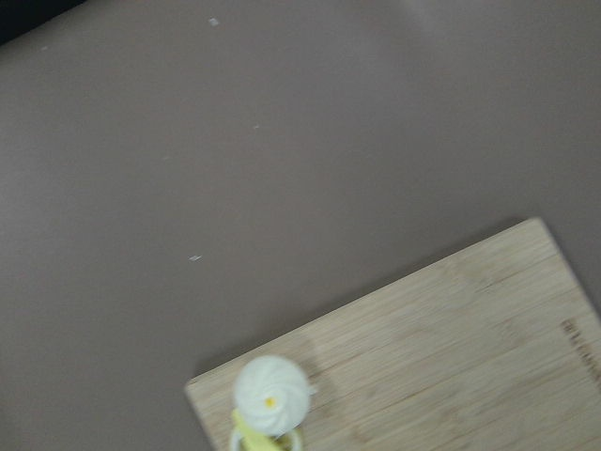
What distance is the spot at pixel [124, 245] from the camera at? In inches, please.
15.4 in
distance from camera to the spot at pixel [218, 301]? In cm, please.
38.3 cm
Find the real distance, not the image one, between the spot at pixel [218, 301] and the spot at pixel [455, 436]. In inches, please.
8.8 in
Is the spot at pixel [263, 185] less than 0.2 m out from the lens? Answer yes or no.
no
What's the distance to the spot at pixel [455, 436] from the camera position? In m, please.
0.349 m
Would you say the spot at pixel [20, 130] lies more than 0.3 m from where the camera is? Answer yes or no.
yes
